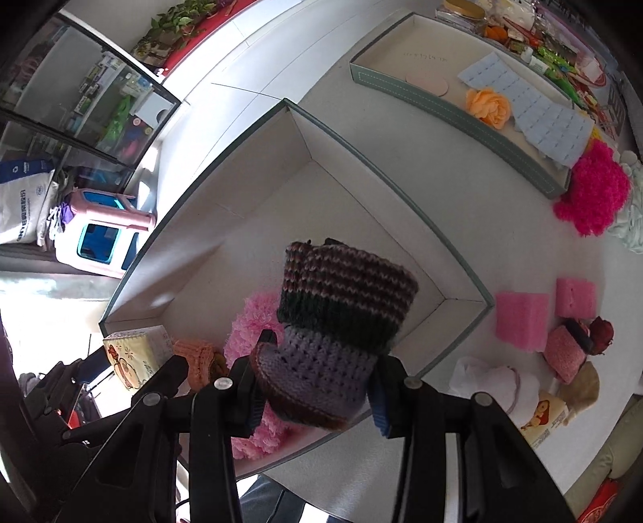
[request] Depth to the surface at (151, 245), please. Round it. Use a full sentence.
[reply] The surface at (151, 245) sits 17 cm from the camera.
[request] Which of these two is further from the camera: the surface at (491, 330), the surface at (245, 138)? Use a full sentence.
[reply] When the surface at (491, 330) and the surface at (245, 138) are compared by camera distance, the farther is the surface at (491, 330).
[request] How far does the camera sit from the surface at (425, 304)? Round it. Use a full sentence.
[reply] The distance between the camera and the surface at (425, 304) comes out to 21 cm.
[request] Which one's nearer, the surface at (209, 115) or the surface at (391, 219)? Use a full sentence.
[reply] From the camera's viewpoint, the closer of the surface at (209, 115) and the surface at (391, 219) is the surface at (391, 219).
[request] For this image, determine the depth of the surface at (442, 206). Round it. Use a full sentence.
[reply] The z-distance from the camera to the surface at (442, 206) is 21 cm.
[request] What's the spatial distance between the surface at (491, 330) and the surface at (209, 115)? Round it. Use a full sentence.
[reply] The distance of the surface at (491, 330) from the surface at (209, 115) is about 136 cm.
